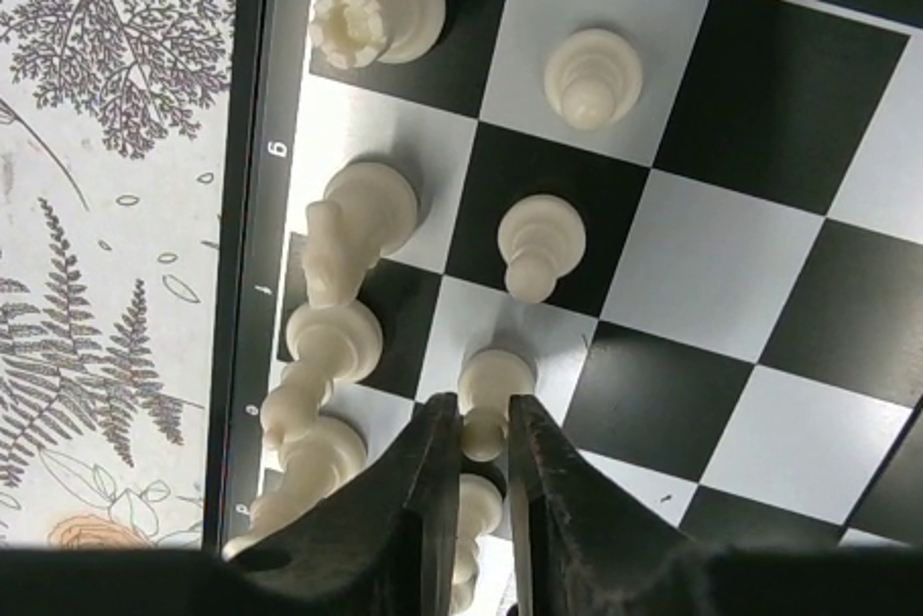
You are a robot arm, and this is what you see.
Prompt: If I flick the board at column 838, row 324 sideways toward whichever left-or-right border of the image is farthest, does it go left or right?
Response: left

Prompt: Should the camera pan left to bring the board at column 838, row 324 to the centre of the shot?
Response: no

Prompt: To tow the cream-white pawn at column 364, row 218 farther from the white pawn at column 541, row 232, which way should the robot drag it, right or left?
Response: left

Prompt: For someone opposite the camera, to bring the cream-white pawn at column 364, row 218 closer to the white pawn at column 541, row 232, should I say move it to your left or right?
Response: left

